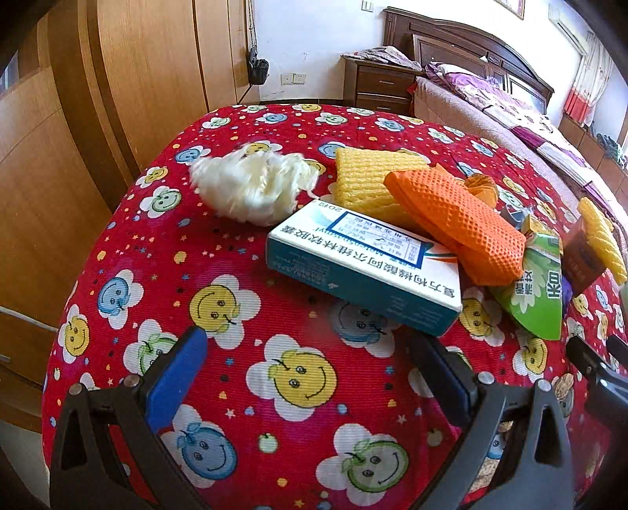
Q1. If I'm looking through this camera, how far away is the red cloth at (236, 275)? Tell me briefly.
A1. About 12.5 cm.

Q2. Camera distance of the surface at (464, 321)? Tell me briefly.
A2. Roughly 10.9 cm.

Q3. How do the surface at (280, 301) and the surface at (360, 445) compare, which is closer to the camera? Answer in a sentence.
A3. The surface at (360, 445) is closer to the camera.

